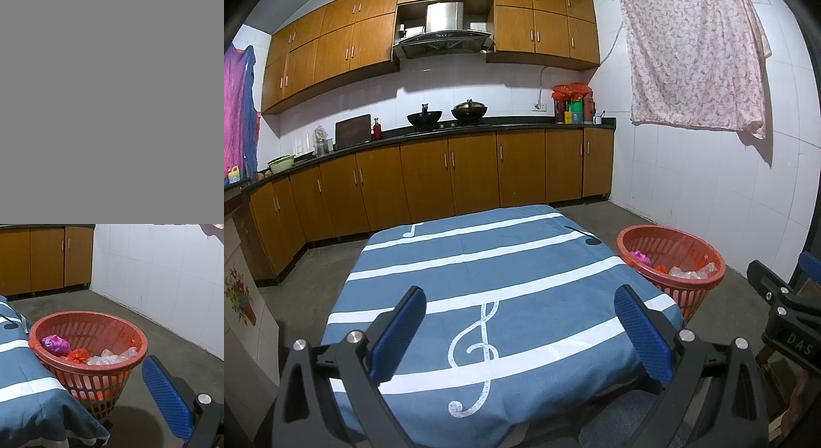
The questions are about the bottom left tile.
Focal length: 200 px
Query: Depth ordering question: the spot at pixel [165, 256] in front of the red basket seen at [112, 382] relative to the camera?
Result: No
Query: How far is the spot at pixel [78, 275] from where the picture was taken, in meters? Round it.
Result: About 2.12 meters
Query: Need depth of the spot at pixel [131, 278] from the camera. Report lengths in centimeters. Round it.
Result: About 180 centimeters
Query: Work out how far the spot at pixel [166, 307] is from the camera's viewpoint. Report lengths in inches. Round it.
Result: About 63 inches
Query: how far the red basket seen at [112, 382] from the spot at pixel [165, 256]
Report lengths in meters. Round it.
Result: About 1.33 meters
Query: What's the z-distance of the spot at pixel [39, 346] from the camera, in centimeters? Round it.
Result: About 40 centimeters
